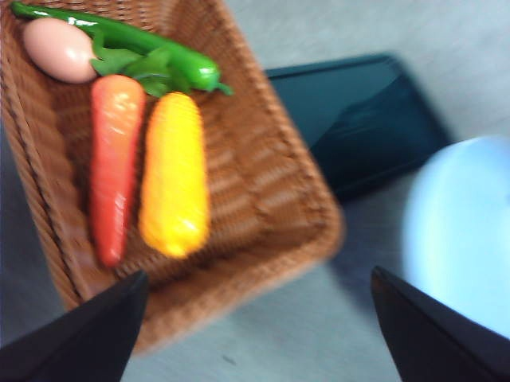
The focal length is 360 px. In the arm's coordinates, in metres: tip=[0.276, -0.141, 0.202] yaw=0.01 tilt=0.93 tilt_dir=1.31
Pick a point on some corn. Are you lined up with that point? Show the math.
Corn: pixel (174, 184)
Where the gripper would land, going straight down: (182, 346)
Offset right in the picture ≈ -0.026 m
Offset up in the picture ≈ 0.098 m
Picture right, in the arm's axes = (cos(yaw), sin(yaw)) = (cos(0.01), sin(0.01)) = (1.000, 0.010)
Picture up, in the arm's axes = (-sin(yaw), cos(yaw)) = (-0.010, 1.000)
Move = offset right × picture right + offset up × picture up = -0.026 × (1.000, 0.010) + 0.098 × (-0.010, 1.000) = (-0.027, 0.098) m
New position = tip + move = (0.276, -0.141) + (-0.027, 0.098) = (0.249, -0.043) m
Distance to move = √((-0.027)² + 0.098²) = 0.102 m
Lined up (within 0.02 m)? 0.102 ≥ 0.02, so no
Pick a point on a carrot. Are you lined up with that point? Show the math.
Carrot: pixel (113, 159)
Where the gripper would land, going straight down: (182, 346)
Offset right in the picture ≈ -0.070 m
Offset up in the picture ≈ 0.118 m
Picture right, in the arm's axes = (cos(yaw), sin(yaw)) = (cos(0.01), sin(0.01)) = (1.000, 0.010)
Picture up, in the arm's axes = (-sin(yaw), cos(yaw)) = (-0.010, 1.000)
Move = offset right × picture right + offset up × picture up = -0.070 × (1.000, 0.010) + 0.118 × (-0.010, 1.000) = (-0.071, 0.117) m
New position = tip + move = (0.276, -0.141) + (-0.071, 0.117) = (0.205, -0.024) m
Distance to move = √((-0.071)² + 0.117²) = 0.137 m
Lined up (within 0.02 m)? 0.137 ≥ 0.02, so no
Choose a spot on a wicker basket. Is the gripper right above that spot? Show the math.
Wicker basket: pixel (263, 199)
Where the gripper would land, going straight down: (182, 346)
Offset right in the picture ≈ 0.055 m
Offset up in the picture ≈ 0.119 m
Picture right, in the arm's axes = (cos(yaw), sin(yaw)) = (cos(0.01), sin(0.01)) = (1.000, 0.010)
Picture up, in the arm's axes = (-sin(yaw), cos(yaw)) = (-0.010, 1.000)
Move = offset right × picture right + offset up × picture up = 0.055 × (1.000, 0.010) + 0.119 × (-0.010, 1.000) = (0.054, 0.120) m
New position = tip + move = (0.276, -0.141) + (0.054, 0.120) = (0.330, -0.021) m
Distance to move = √(0.054² + 0.120²) = 0.132 m
Lined up (within 0.02 m)? 0.132 ≥ 0.02, so no
